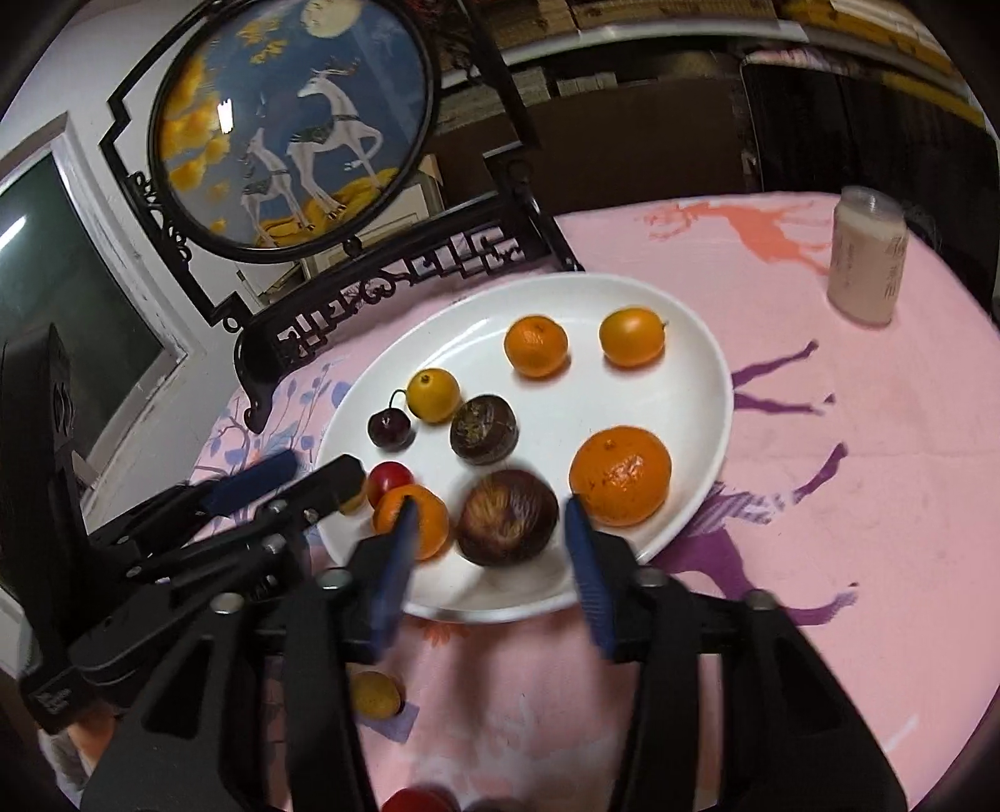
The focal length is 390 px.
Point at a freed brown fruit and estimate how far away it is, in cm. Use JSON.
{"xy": [507, 525], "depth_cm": 13.4}
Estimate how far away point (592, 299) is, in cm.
26.7
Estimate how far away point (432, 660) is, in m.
0.155
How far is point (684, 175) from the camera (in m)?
0.750
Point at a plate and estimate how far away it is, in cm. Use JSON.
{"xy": [706, 374], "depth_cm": 18.0}
